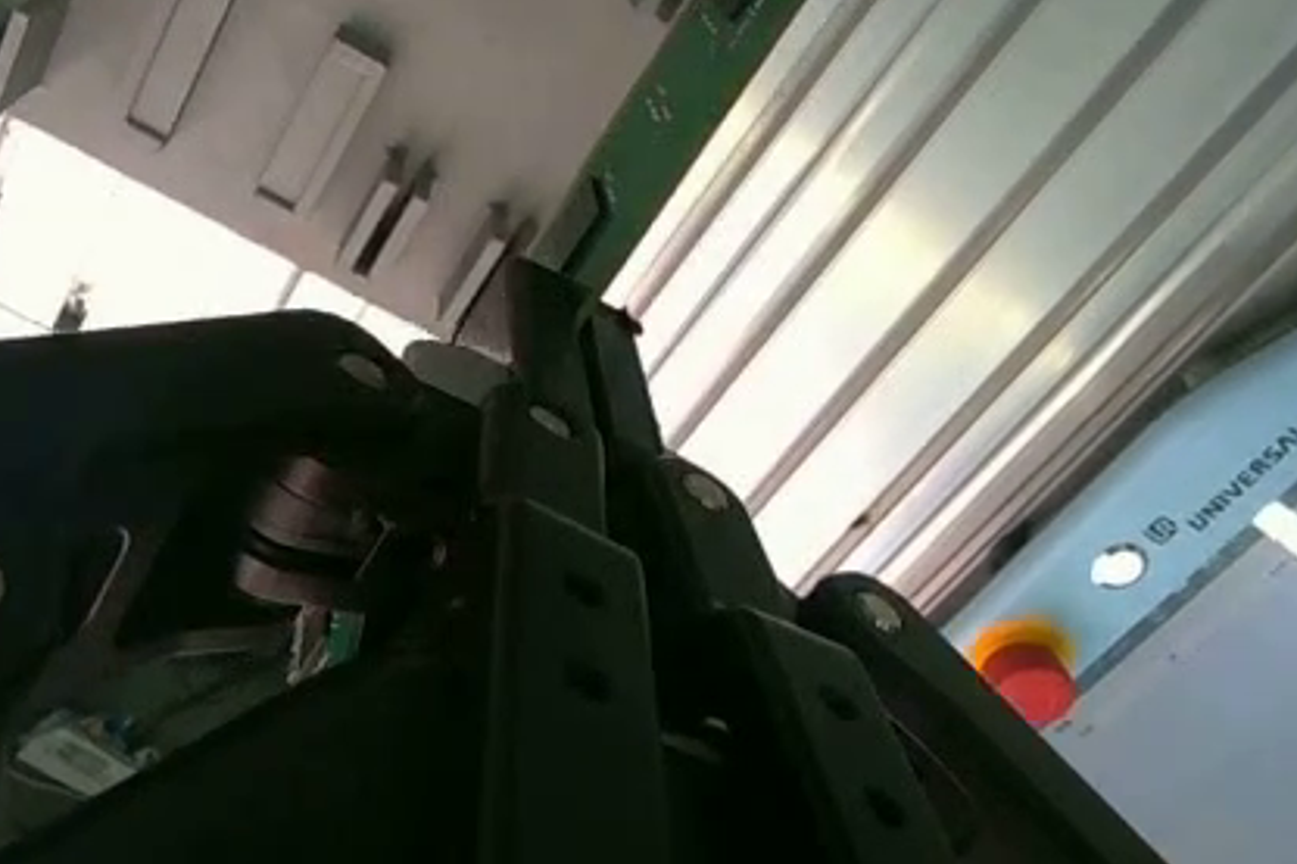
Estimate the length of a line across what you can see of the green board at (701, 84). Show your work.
True size ≈ 1.3 cm
Opposite edges: (656, 54), (731, 104)
Size in pixels = √((731 - 656)² + (104 - 54)²) = 90 px
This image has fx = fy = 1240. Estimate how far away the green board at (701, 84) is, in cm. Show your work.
Distance = focal length × true size / size in pixels = 1240 × 1.3 / 90 = 17.9 cm
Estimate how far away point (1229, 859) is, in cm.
48.7
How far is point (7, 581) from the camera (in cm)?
7.7
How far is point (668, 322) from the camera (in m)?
0.409
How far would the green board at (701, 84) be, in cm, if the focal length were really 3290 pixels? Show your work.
Distance = focal length × true size / size in pixels = 3290 × 1.3 / 90 = 47.5 cm
